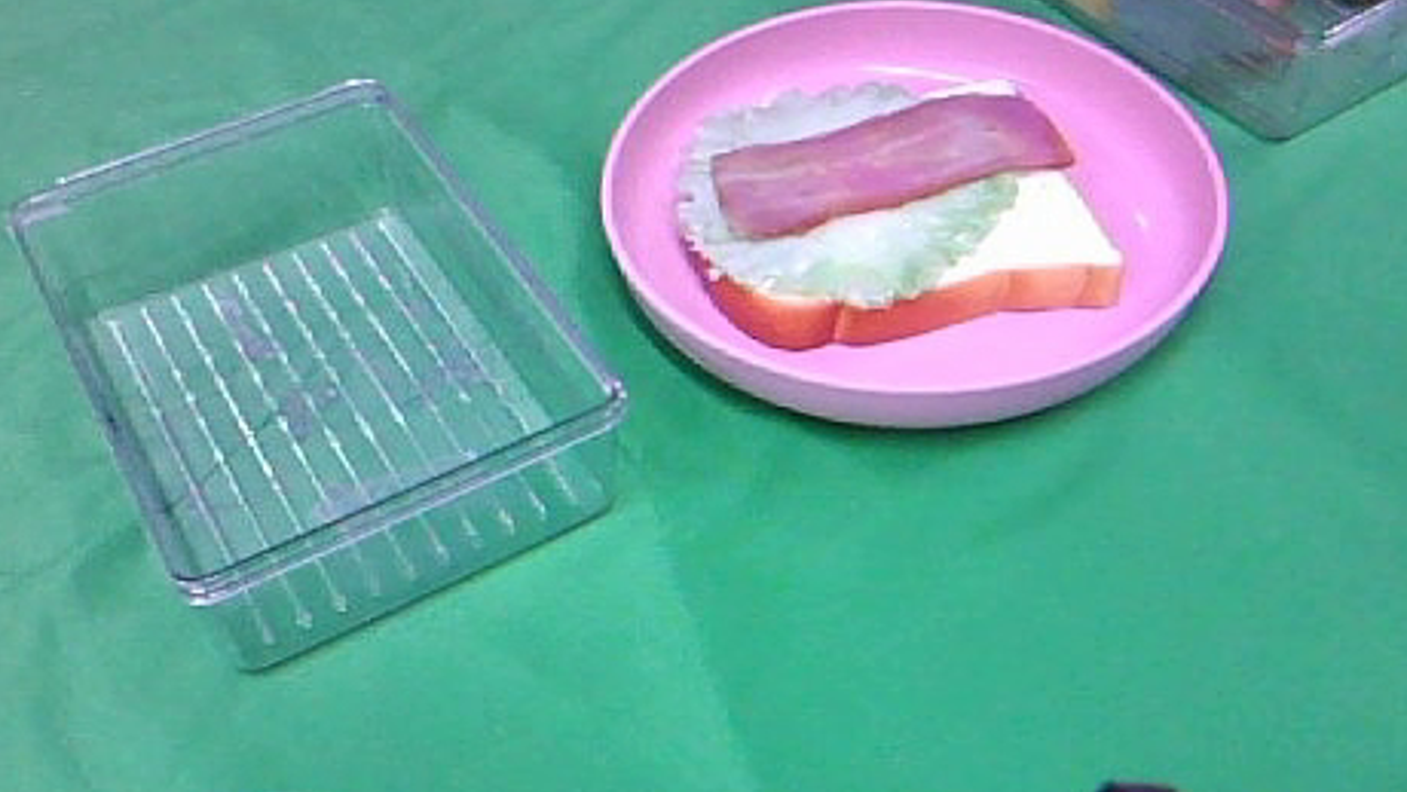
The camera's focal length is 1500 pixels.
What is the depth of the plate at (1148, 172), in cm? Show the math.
Actual size: about 20.7 cm
Edge pixels: (604, 214), (1225, 214)
Size in the image = 1225 - 604 = 621 px
Distance = focal length * actual size / size in the image = 1500 * 20.7 / 621 = 50.0 cm
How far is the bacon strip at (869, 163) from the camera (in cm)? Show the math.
Actual size: about 12.5 cm
Edge pixels: (718, 201), (1048, 119)
Size in the image = sqrt((1048 - 718)^2 + (201 - 119)^2) = 340 px
Distance = focal length * actual size / size in the image = 1500 * 12.5 / 340 = 55.1 cm
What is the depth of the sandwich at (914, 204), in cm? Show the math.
Actual size: about 13.5 cm
Edge pixels: (687, 241), (1070, 179)
Size in the image = sqrt((1070 - 687)^2 + (241 - 179)^2) = 388 px
Distance = focal length * actual size / size in the image = 1500 * 13.5 / 388 = 52.2 cm
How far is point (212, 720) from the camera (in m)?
0.419
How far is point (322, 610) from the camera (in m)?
0.428
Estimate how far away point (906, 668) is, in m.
0.423
